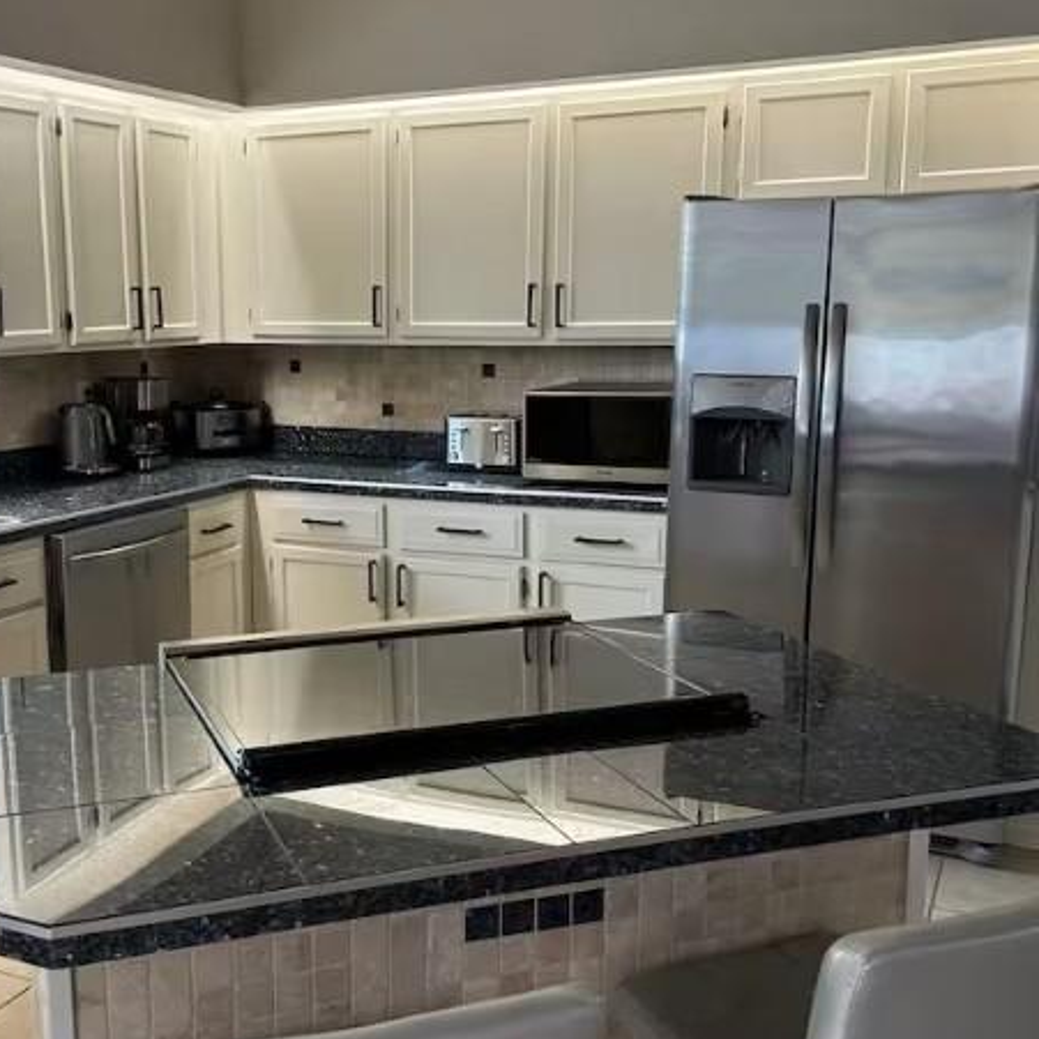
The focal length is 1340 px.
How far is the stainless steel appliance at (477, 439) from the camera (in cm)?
479.7
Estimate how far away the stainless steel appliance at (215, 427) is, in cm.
534.8
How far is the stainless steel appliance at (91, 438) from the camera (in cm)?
483.6
